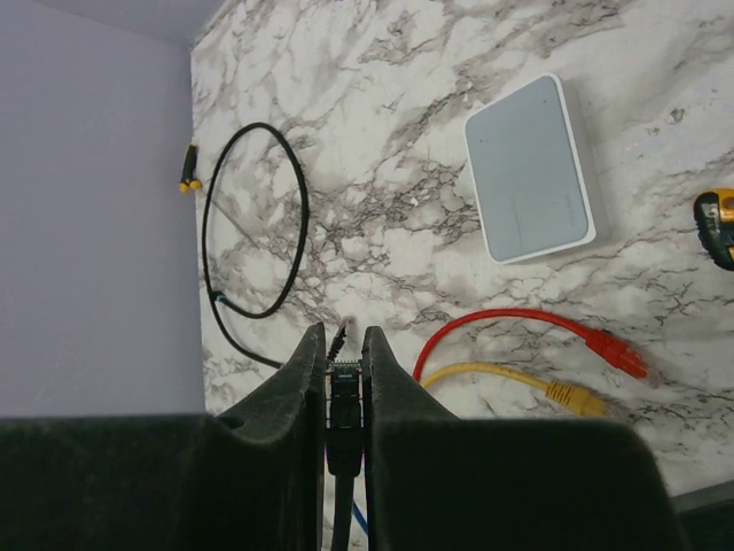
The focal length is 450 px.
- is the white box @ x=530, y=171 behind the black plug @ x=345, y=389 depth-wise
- Yes.
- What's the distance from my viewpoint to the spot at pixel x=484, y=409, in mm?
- 323 millimetres.
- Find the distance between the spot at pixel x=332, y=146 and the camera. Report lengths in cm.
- 44.5 centimetres from the camera.
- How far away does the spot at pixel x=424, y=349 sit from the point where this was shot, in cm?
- Around 35.8 centimetres.
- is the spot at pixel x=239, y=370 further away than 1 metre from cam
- No.
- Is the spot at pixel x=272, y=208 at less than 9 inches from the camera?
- No.
